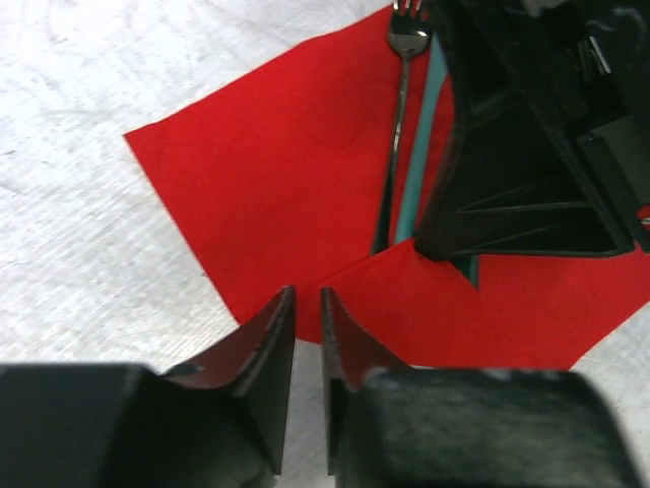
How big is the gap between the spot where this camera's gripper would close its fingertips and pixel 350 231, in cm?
4.9

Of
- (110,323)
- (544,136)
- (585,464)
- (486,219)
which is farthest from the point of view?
(110,323)

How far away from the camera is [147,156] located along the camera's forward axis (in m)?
0.19

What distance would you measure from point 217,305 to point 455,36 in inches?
5.34

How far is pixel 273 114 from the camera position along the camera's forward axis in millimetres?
197

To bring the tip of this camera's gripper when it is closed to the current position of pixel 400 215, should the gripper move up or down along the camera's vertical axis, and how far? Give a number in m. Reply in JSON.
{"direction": "up", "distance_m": 0.033}

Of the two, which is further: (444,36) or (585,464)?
(444,36)

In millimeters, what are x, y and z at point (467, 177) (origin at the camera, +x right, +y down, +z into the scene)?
(47, -23, 130)

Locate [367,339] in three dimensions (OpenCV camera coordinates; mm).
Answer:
(10, 21, 94)

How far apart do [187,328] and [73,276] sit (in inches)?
2.17

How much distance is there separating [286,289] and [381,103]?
11.7 centimetres

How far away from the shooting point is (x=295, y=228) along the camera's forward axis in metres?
0.19

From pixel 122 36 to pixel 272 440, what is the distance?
0.21m

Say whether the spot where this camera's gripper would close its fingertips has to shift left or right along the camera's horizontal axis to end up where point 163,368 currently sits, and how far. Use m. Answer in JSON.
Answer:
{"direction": "left", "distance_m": 0.062}

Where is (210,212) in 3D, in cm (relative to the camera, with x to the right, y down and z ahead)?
(-5.1, -1.6, 18.3)

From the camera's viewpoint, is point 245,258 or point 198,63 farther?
point 198,63

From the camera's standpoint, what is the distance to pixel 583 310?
0.619 ft

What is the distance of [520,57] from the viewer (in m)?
0.09

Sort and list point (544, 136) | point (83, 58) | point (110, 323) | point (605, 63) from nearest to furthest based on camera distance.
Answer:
1. point (605, 63)
2. point (544, 136)
3. point (110, 323)
4. point (83, 58)

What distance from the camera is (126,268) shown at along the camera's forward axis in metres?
0.17

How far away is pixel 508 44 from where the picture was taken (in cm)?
8.4

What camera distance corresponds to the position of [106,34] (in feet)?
0.66

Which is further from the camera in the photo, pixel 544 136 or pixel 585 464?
pixel 544 136

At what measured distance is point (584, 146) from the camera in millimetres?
95

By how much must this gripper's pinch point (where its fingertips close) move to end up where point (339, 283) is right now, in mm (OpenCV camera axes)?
(13, -2, 30)

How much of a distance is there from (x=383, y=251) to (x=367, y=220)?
0.02 meters

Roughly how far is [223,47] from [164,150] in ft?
0.21
